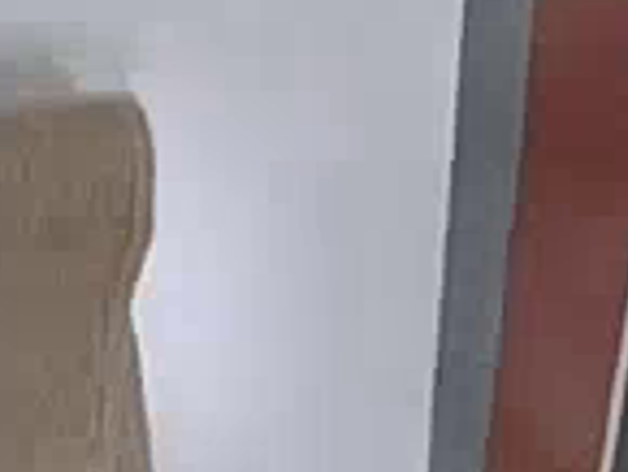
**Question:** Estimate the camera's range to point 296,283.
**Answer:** 18.5 inches

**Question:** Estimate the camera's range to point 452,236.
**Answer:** 89.1 inches

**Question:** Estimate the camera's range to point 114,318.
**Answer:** 14.1 inches

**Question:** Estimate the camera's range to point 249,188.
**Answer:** 16.6 inches

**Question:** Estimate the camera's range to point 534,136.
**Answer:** 95.4 inches

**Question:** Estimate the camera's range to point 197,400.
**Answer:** 17.4 inches

